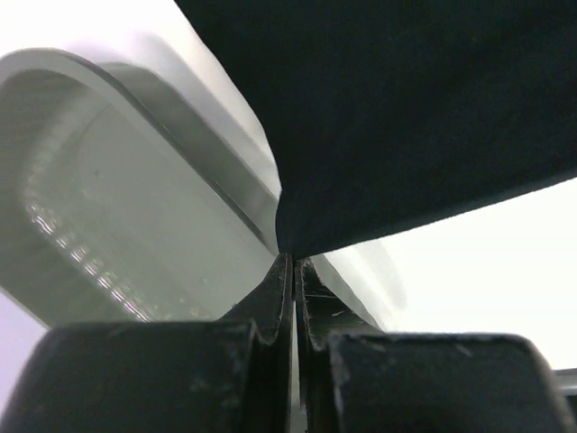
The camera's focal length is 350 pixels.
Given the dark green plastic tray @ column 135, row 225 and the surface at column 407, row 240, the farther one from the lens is the dark green plastic tray @ column 135, row 225.
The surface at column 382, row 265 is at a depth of 9.6 inches.
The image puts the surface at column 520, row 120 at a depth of 5.6 inches.
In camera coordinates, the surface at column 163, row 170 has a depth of 9.9 inches.
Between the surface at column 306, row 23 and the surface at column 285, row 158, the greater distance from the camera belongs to the surface at column 285, row 158.
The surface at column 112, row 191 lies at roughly 11.0 inches from the camera.
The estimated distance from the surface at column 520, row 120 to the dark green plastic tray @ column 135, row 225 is 10.8 inches.
